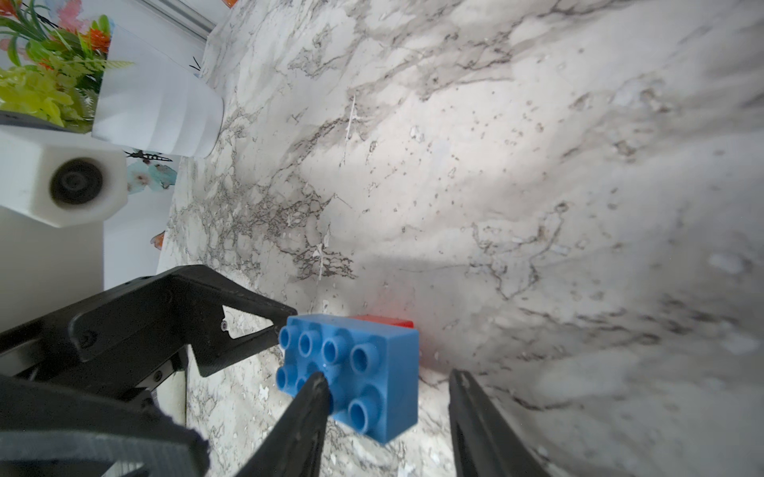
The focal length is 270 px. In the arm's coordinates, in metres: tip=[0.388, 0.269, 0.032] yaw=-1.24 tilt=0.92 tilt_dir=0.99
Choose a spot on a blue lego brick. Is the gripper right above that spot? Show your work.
Blue lego brick: at (363, 371)
Going straight down, the gripper lands at: (385, 389)
Offset right in the image ≈ 0.003 m
Offset up in the image ≈ 0.009 m
Image right, in the arm's axes = (cos(yaw), sin(yaw)) = (cos(-1.24), sin(-1.24)) = (0.325, -0.946)
Image up, in the arm's axes = (-sin(yaw), cos(yaw)) = (0.946, 0.325)
Move = offset right × image right + offset up × image up = 0.003 × (0.325, -0.946) + 0.009 × (0.946, 0.325) = (0.009, 0.000) m
Target = tip + move = (0.388, 0.269) + (0.009, 0.000) = (0.397, 0.269) m
Length of the move = √(0.009² + 0.000²) = 0.009 m
Lined up (within 0.02 m)? 0.009 < 0.02, so yes
